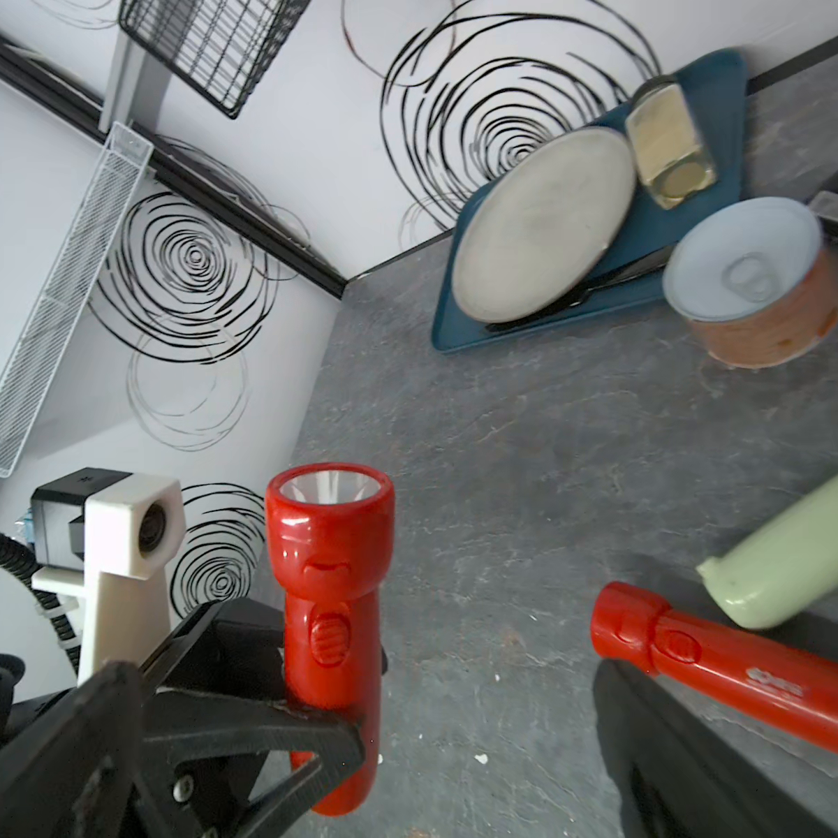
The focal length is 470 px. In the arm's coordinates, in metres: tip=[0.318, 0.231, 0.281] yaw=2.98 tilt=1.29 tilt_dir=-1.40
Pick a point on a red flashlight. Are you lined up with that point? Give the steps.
Red flashlight: pixel (796, 691)
Spot straight below the gripper: (776, 767)
Offset right in the image ≈ 0.029 m
Offset up in the image ≈ 0.023 m
Image right, in the arm's axes = (cos(yaw), sin(yaw)) = (cos(2.98), sin(2.98)) = (-0.987, 0.161)
Image up, in the arm's axes = (-sin(yaw), cos(yaw)) = (-0.161, -0.987)
Move = offset right × image right + offset up × image up = 0.029 × (-0.987, 0.161) + 0.023 × (-0.161, -0.987) = (-0.032, -0.018) m
Target = tip + move = (0.318, 0.231) + (-0.032, -0.018) = (0.286, 0.213) m
Length of the move = √((-0.032)² + (-0.018)²) = 0.037 m
Lined up (within 0.02 m)? 0.037 ≥ 0.02, so no
